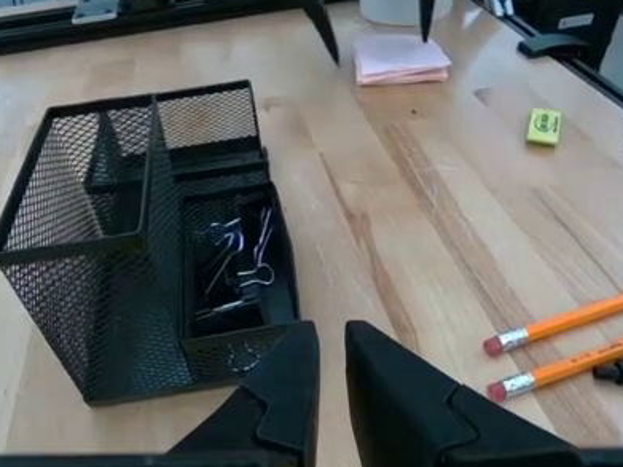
Say which is more distant from the camera: the surface at 219,225 or the surface at 478,161. Format: JSON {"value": "surface at 478,161"}
Say how far the surface at 330,324 is from the surface at 478,161. Report lengths in millimeters. Format: JSON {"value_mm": 174}
What's the depth to the surface at 153,380 (millimeters)? Format: JSON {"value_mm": 236}
Camera-to-surface at 330,324 range (millimeters)? Format: JSON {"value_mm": 267}
Measure the surface at 515,284 to the surface at 219,225, straight line. Report lengths in millimeters. Format: JSON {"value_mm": 163}
distance from camera to the surface at 515,284 (millimeters)? Format: JSON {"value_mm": 282}
How far into the scene is the surface at 601,286, counting from the camera (millimeters)? Format: JSON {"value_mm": 279}
Work out how far the surface at 408,325 is from the camera's viewpoint. Report lengths in millimeters. Format: JSON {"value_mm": 264}
